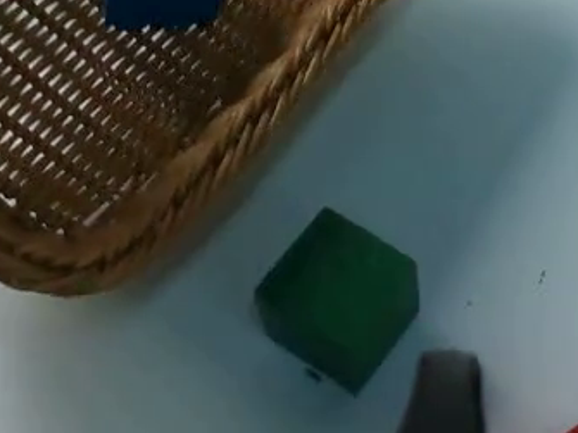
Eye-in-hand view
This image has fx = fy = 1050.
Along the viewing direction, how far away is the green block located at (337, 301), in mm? 425 mm
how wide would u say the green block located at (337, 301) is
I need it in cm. 6.2 cm
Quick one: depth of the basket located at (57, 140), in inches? 18.3 in
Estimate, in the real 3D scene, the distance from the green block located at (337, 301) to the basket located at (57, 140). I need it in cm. 14.7 cm
